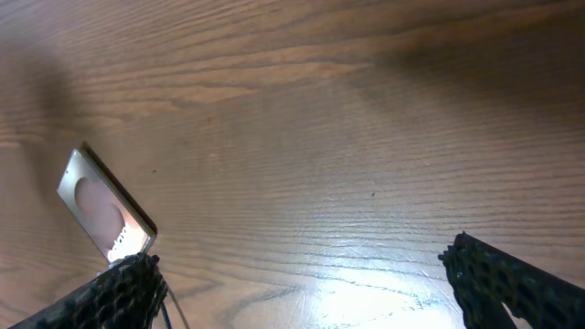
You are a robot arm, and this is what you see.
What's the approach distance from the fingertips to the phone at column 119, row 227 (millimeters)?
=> 198
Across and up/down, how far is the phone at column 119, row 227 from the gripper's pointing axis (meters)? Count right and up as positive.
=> (-0.193, -0.132)
